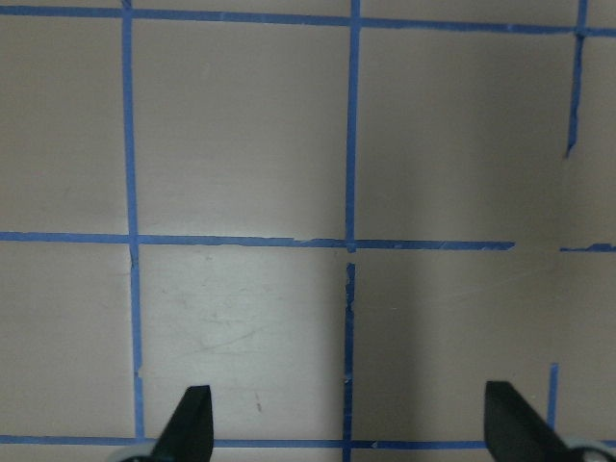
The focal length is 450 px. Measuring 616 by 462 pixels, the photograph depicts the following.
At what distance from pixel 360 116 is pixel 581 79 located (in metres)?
0.247

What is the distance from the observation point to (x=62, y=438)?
519mm

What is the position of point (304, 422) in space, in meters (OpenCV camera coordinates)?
(-0.007, 0.222, 0.523)

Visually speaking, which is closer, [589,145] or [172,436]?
[172,436]

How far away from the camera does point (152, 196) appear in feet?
1.610

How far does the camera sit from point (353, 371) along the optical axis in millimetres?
518

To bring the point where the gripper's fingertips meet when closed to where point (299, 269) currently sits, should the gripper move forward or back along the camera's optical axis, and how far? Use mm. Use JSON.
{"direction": "forward", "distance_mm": 343}

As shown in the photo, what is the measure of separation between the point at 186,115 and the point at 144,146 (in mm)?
56

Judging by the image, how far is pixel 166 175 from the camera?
19.24 inches

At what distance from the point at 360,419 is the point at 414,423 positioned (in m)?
0.064

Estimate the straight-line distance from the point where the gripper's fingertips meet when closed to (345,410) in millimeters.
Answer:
393

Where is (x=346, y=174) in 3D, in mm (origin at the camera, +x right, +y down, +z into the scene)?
(39, -64, 493)

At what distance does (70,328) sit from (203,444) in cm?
44.3

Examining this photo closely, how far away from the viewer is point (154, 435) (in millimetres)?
520

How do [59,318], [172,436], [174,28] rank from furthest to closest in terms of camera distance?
[59,318], [174,28], [172,436]

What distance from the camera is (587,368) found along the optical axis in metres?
0.523

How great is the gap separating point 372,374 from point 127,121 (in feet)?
1.291

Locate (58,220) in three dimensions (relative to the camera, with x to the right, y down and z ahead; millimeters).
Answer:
(-278, -13, 491)

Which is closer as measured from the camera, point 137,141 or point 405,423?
point 137,141

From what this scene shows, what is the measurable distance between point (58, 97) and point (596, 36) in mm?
585

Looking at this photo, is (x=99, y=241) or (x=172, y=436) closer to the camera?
(x=172, y=436)

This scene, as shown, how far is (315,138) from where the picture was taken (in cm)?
48.8

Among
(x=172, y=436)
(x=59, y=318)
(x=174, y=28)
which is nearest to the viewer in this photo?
(x=172, y=436)

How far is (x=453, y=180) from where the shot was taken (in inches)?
19.56

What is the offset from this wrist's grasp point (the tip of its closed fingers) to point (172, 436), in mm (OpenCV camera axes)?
(-48, -5, -46)

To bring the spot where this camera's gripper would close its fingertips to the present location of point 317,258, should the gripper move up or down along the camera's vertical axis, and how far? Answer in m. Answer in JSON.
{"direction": "up", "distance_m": 0.029}

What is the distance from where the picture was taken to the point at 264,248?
0.500m
